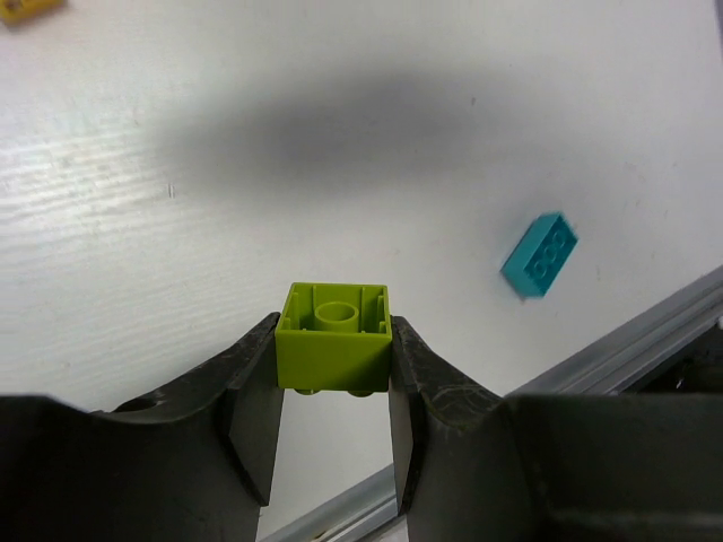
Q: The spot at pixel [698, 269] is how far from the camera? Use centimetres. Round it.
A: 49 cm
Q: How far is the spot at pixel [29, 309] from me, looking through this camera? Use centimetres. Round it.
A: 20 cm
Q: How distant is the spot at pixel [430, 238] from the spot at pixel [165, 154]? Use centimetres. Round it.
A: 18 cm
Q: Estimate the distance that separates the spot at pixel [406, 487] and the spot at pixel [698, 269]. Use centimetres. Round it.
A: 55 cm
Q: I'm wondering how far the spot at pixel [46, 288] is from the spot at pixel [407, 367]. Use centimetres. Round it.
A: 19 cm
Q: I'd like the distance from the camera to the spot at pixel [46, 288]. Use centimetres. Round it.
A: 21 cm
